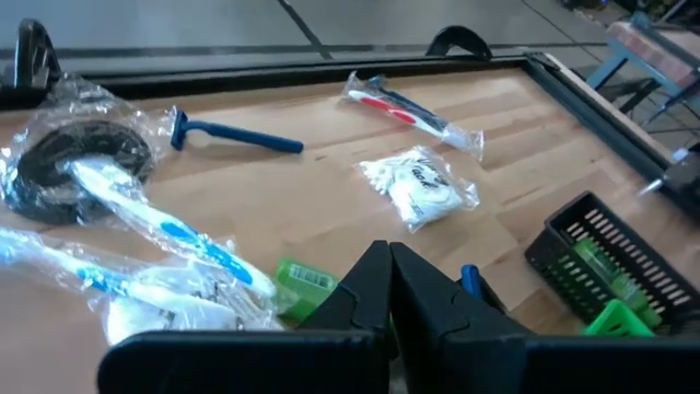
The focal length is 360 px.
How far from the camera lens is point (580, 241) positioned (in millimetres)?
376

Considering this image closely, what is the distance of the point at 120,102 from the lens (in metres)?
0.283

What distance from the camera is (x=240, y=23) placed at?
2024mm

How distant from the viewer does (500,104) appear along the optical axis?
1.848 feet

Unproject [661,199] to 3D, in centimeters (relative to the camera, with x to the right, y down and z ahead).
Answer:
(49.0, 0.0, 55.6)

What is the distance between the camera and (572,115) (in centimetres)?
63.6

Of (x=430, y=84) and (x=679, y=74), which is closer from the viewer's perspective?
(x=430, y=84)

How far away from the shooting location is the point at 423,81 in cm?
52.0

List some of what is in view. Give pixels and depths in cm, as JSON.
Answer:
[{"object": "puffy white packet", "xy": [418, 188], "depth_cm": 33.0}, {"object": "green tube", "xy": [302, 281], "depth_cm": 23.6}, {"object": "wrapped red-handled razor", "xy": [410, 112], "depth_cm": 43.7}, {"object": "slim blue razor", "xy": [232, 136], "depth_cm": 31.5}]

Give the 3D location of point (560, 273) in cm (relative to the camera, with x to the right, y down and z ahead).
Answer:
(19.6, 6.9, 33.0)

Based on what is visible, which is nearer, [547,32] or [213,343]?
[213,343]

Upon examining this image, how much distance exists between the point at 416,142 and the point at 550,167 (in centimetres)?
22.0

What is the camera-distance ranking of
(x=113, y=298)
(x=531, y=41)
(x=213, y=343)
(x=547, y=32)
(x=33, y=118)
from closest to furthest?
(x=213, y=343) → (x=113, y=298) → (x=33, y=118) → (x=531, y=41) → (x=547, y=32)

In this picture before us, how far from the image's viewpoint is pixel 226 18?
2007mm

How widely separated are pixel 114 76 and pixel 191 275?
0.686ft

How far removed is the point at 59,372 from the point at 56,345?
15 mm

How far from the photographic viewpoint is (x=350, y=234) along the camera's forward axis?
0.998 feet

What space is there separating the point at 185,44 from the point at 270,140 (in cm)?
175.3
